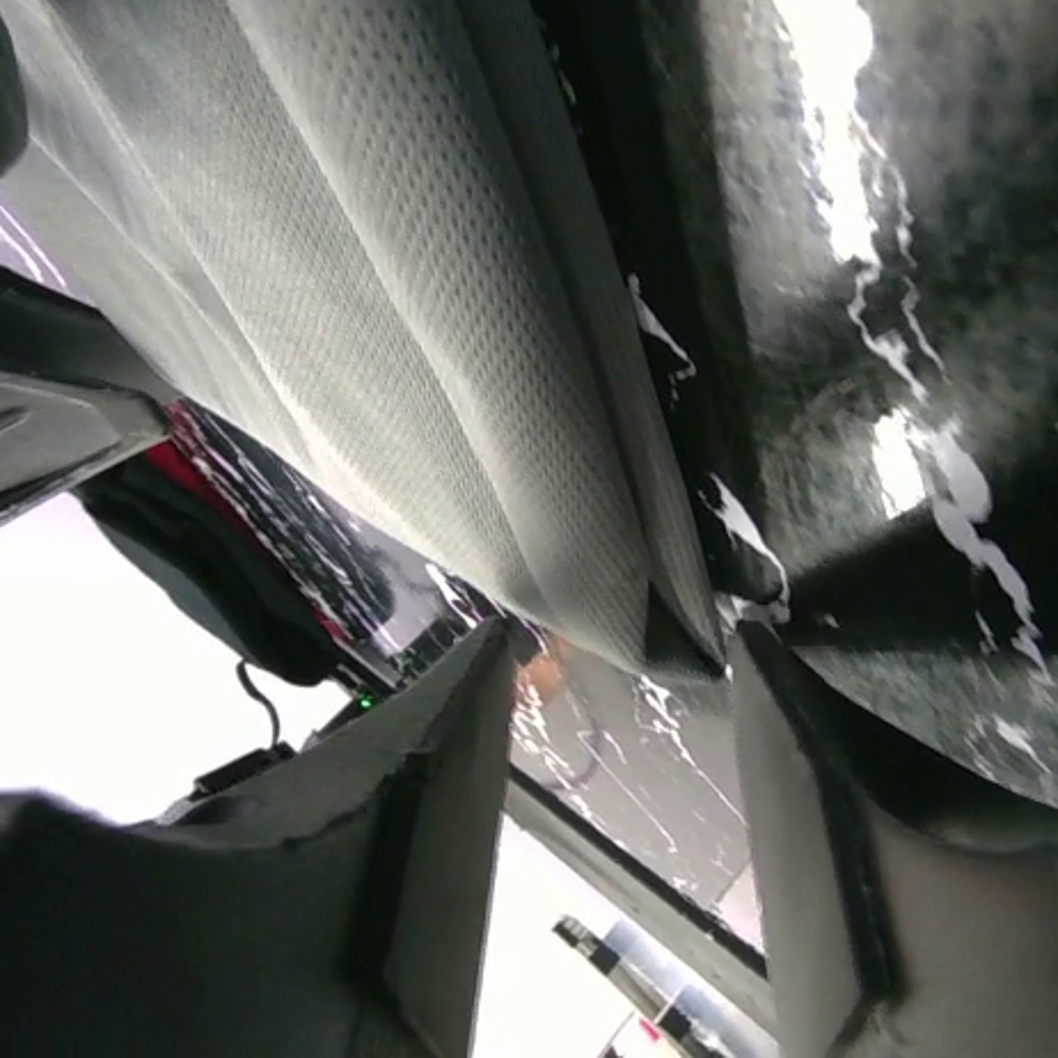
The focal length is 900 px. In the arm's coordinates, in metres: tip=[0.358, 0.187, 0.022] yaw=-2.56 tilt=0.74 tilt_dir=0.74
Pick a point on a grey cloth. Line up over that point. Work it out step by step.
Grey cloth: pixel (340, 85)
Where the gripper would land: (676, 579)
Offset right in the picture ≈ -0.021 m
Offset up in the picture ≈ 0.093 m
Picture right, in the arm's axes = (cos(yaw), sin(yaw)) = (cos(-2.56), sin(-2.56)) = (-0.836, -0.549)
Picture up, in the arm's axes = (-sin(yaw), cos(yaw)) = (0.549, -0.836)
Move = offset right × picture right + offset up × picture up = -0.021 × (-0.836, -0.549) + 0.093 × (0.549, -0.836) = (0.069, -0.066) m
Goal = tip + move = (0.358, 0.187) + (0.069, -0.066) = (0.427, 0.121) m
Distance to move = √(0.069² + (-0.066)²) = 0.095 m
Lined up before moving (within 0.02 m)? 0.095 ≥ 0.02, so no
